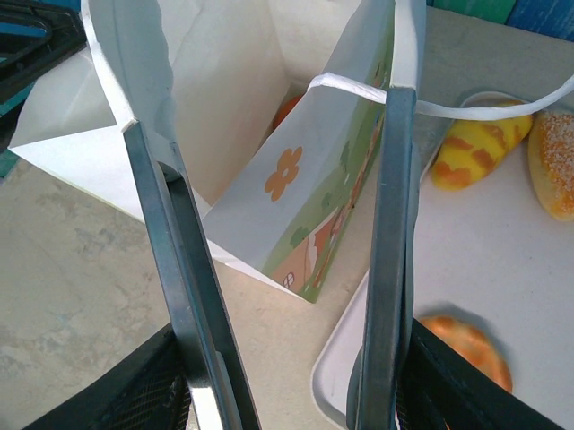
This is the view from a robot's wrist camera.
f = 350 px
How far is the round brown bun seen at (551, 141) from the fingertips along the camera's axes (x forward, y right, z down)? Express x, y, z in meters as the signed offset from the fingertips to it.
[0.227, 0.243, -0.099]

